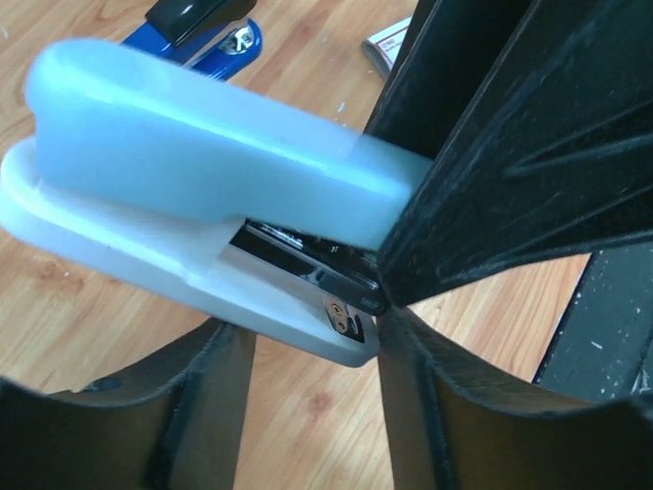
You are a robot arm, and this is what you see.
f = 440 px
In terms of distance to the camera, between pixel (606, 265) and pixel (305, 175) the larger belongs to pixel (606, 265).
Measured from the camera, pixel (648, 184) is 3.7 inches away.
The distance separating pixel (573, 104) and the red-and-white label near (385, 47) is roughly 10.5 inches.
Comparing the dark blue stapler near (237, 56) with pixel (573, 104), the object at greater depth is the dark blue stapler near (237, 56).
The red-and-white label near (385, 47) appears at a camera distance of 12.4 inches.
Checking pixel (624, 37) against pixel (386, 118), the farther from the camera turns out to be pixel (386, 118).
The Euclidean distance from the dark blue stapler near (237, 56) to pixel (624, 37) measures 10.3 inches.
